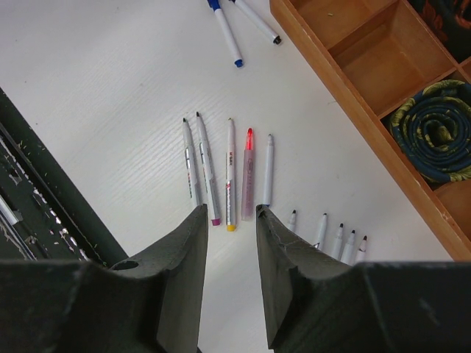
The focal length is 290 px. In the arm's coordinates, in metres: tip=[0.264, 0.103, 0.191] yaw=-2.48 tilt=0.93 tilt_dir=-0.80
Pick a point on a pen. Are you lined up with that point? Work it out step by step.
Pen: at (208, 172)
Spot straight below the gripper: (256, 197)
Offset right in the picture ≈ -0.054 m
Offset up in the picture ≈ 0.030 m
Picture right, in the arm's axes = (cos(yaw), sin(yaw)) = (cos(-2.48), sin(-2.48)) = (-0.789, -0.614)
Picture up, in the arm's axes = (-sin(yaw), cos(yaw)) = (0.614, -0.789)
Move = offset right * picture right + offset up * picture up = -0.054 * (-0.789, -0.614) + 0.030 * (0.614, -0.789) = (0.061, 0.009) m
Target = tip + move = (0.264, 0.103) + (0.061, 0.009) = (0.325, 0.112) m
Length of the move = sqrt(0.061^2 + 0.009^2) = 0.062 m
Lined up (within 0.02 m)? 0.062 >= 0.02, so no
